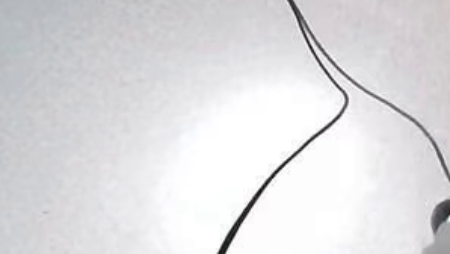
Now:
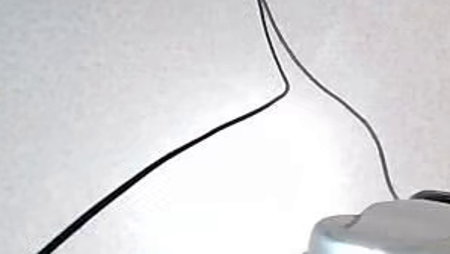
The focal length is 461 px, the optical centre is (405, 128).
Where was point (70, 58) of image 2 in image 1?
[113, 73]
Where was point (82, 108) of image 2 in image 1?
[127, 121]
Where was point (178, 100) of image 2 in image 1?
[216, 113]
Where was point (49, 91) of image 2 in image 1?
[95, 106]
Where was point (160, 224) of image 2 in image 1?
[205, 230]
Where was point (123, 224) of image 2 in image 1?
[170, 230]
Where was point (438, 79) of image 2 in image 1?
out of view
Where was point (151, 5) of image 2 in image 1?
[187, 21]
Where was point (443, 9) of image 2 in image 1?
out of view
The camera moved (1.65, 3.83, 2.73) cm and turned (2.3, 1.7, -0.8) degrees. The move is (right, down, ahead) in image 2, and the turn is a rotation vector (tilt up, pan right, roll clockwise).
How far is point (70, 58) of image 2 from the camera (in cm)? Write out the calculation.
Match in image 1: (113, 73)
Lens distortion: too large to triangulate
Depth by eye ≈ 63.9 cm
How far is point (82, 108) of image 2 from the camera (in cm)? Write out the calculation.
Match in image 1: (127, 121)
Lens distortion: too large to triangulate
Depth by eye ≈ 62.0 cm
